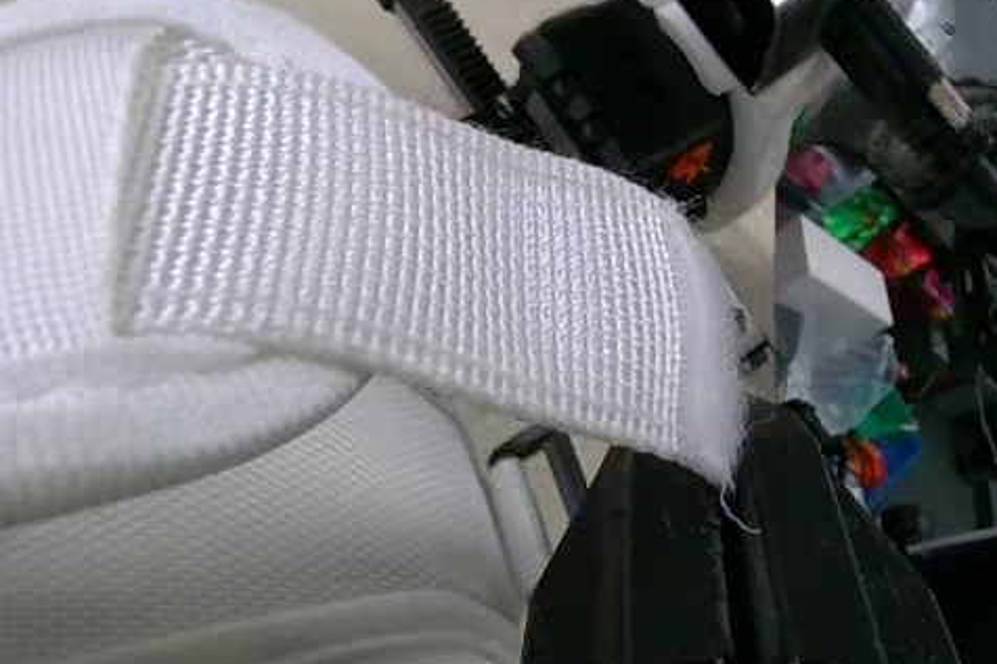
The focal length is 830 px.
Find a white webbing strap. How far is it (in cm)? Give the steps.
Location: (311, 216)
Edge pixels: (127, 177), (732, 330)
Span in the image = √((732 − 127)² + (330 − 177)²) = 624 px
Physical span ≈ 5.2 cm
Distance = focal length × physical span ÷ span in the image = 830 × 5.2 ÷ 624 = 6.9 cm
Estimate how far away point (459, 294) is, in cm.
6.8
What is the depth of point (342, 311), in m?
0.063
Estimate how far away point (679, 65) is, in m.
0.171
